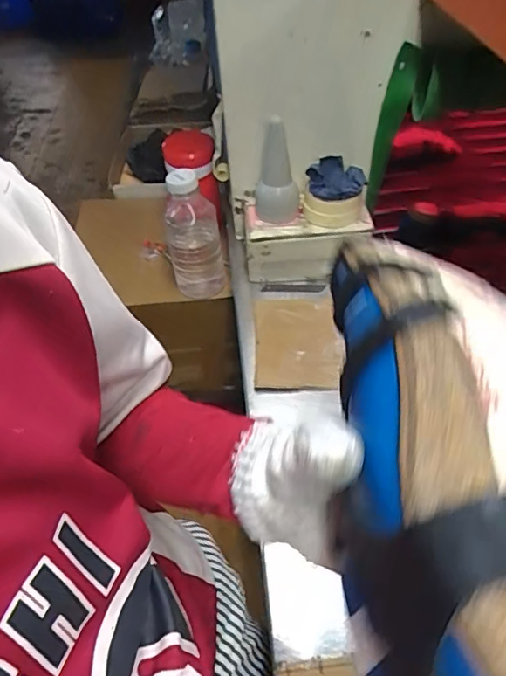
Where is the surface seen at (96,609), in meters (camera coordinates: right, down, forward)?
(-0.078, 0.134, 0.250)

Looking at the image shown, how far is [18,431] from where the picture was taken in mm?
209

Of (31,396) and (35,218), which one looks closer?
(31,396)

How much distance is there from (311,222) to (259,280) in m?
0.127

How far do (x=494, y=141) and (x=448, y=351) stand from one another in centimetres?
121.4

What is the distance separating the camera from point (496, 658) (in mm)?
127

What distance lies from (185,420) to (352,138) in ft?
2.506

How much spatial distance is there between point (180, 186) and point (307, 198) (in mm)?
198

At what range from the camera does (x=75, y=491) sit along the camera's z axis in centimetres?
24.2

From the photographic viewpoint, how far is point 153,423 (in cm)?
35.3

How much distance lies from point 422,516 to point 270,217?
688 millimetres

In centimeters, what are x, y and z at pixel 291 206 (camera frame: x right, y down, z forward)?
(6.1, -20.6, 79.3)

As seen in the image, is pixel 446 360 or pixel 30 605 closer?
pixel 446 360

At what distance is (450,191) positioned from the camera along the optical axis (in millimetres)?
1060

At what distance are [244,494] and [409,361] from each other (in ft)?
0.424

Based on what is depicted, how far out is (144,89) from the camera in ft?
4.237

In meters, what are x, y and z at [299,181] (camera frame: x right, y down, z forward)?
(0.073, -0.246, 0.792)

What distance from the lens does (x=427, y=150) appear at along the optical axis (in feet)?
3.598

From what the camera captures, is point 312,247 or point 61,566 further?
point 312,247

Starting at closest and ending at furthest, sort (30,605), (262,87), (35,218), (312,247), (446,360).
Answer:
(446,360)
(30,605)
(35,218)
(262,87)
(312,247)

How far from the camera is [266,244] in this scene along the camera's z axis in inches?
30.54

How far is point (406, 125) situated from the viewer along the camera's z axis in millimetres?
1091

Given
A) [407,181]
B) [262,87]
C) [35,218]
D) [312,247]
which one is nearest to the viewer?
[35,218]
